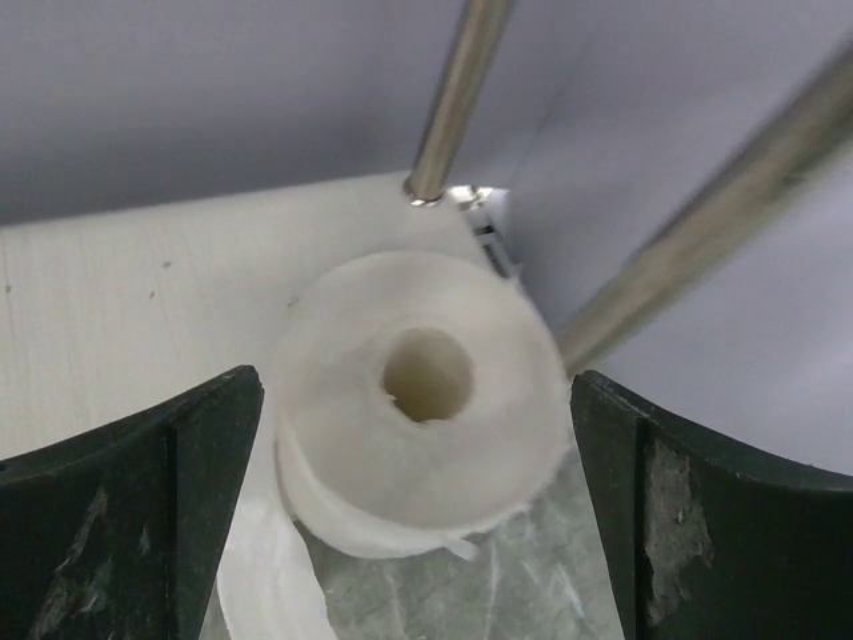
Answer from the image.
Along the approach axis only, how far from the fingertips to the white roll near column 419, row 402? 0.025m.
